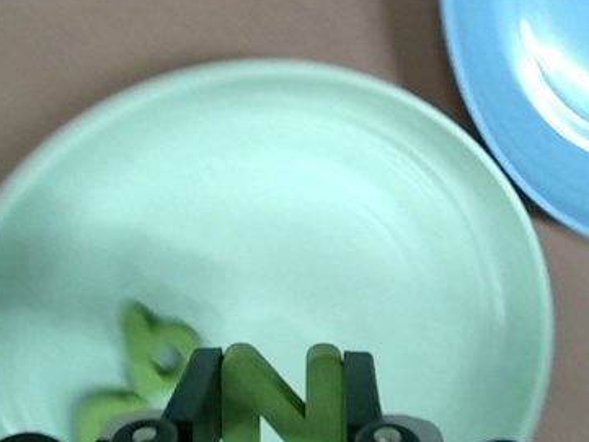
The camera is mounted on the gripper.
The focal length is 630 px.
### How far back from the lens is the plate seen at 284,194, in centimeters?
Estimated at 21.9 cm.

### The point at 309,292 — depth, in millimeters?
The point at 309,292 sits about 231 mm away.

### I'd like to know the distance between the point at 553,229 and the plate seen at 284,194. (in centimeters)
Just about 11.1 cm.

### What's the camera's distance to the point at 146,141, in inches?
Somewhere near 7.8 in.

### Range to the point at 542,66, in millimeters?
225 mm from the camera.

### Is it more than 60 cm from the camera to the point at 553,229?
No.

